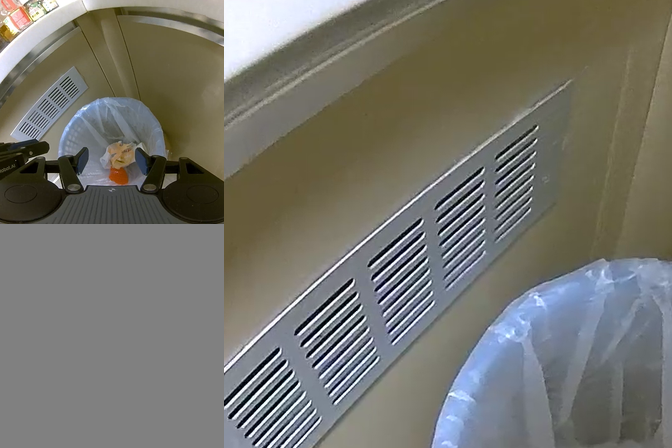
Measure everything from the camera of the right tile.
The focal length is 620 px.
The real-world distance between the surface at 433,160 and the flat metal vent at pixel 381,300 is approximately 6.0 cm.
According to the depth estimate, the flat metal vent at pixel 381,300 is 24.4 cm from the camera.
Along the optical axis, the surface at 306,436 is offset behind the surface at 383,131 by 4.6 cm.
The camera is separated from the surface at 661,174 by 40.5 cm.
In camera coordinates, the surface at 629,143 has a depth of 38.3 cm.
